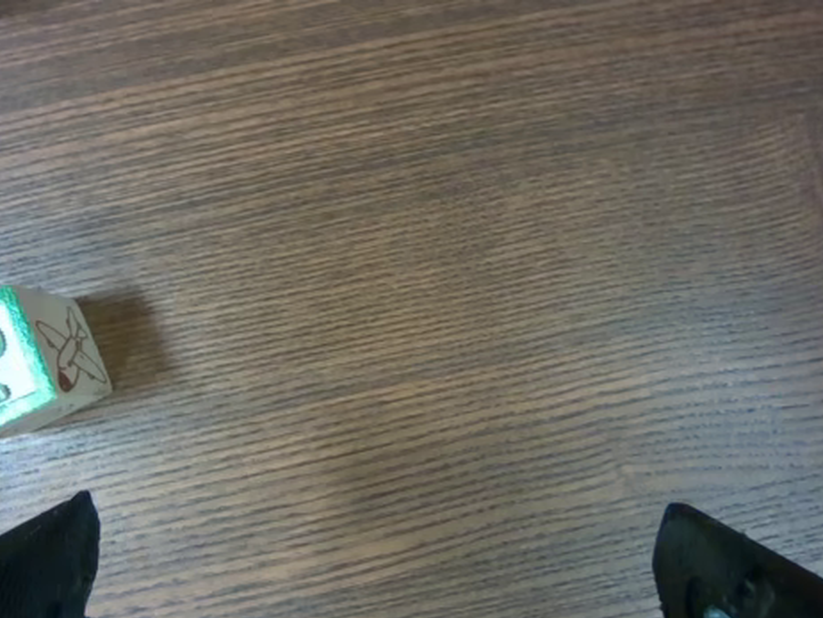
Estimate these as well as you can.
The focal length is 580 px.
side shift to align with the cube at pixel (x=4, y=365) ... 8.6 centimeters left
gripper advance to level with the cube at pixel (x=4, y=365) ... 4.4 centimeters
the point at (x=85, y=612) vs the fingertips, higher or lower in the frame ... lower
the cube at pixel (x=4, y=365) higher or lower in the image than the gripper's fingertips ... higher
